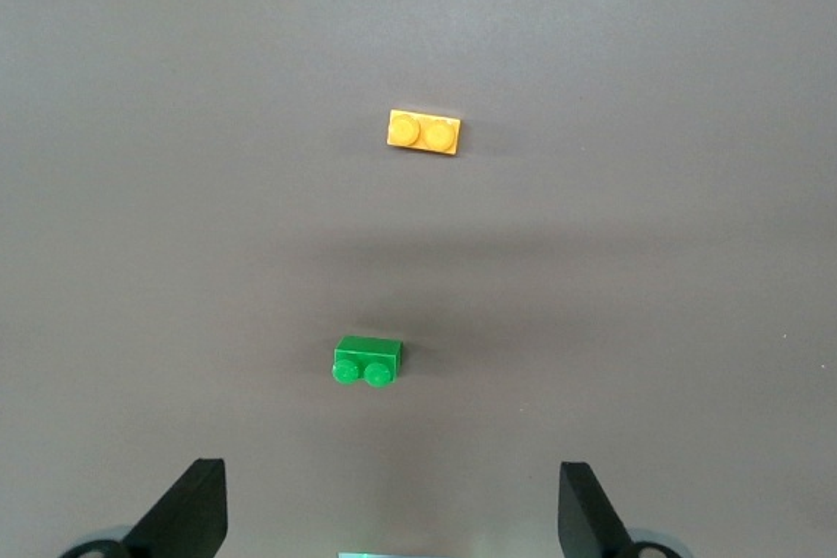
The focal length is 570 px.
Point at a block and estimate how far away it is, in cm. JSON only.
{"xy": [362, 357], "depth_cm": 56.4}
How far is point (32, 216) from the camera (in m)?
0.59
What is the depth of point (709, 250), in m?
0.55
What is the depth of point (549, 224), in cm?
55.1
